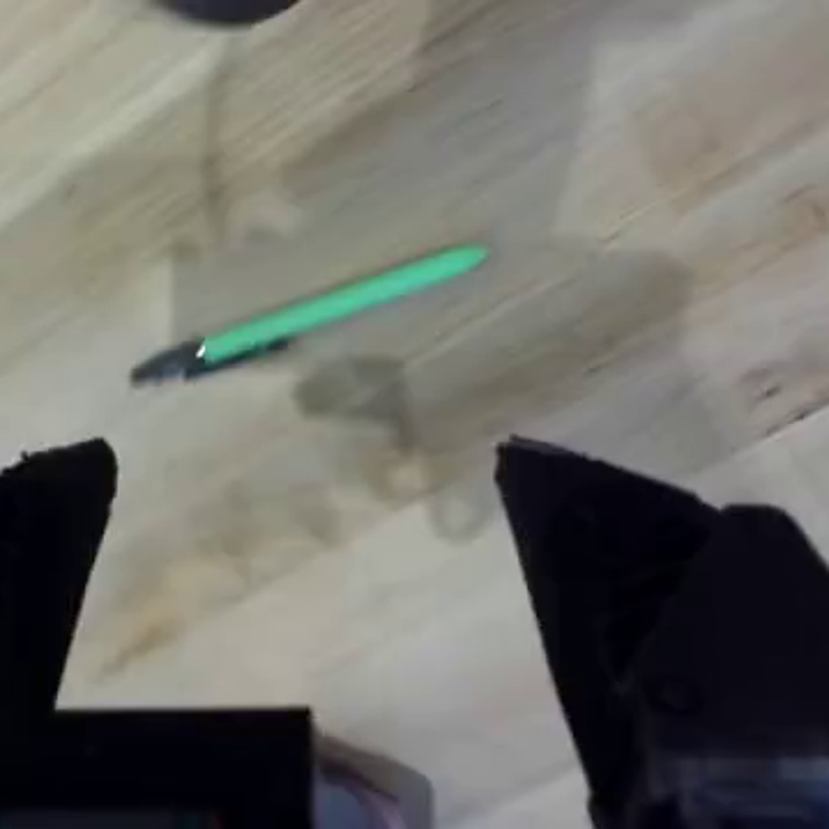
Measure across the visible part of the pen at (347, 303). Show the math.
True size ≈ 14.9 cm
Edges: (132, 381), (490, 252)
Size in the image = √((490 − 132)² + (381 − 252)²) = 381 px
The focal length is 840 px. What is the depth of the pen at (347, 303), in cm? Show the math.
Distance = focal length × true size ÷ size in the image = 840 × 14.9 ÷ 381 = 32.9 cm
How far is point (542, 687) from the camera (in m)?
0.355
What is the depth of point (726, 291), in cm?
31.0
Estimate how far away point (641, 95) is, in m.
0.299
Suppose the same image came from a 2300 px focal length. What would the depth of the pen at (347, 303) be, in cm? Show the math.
Distance = focal length × true size ÷ size in the image = 2300 × 14.9 ÷ 381 = 89.9 cm
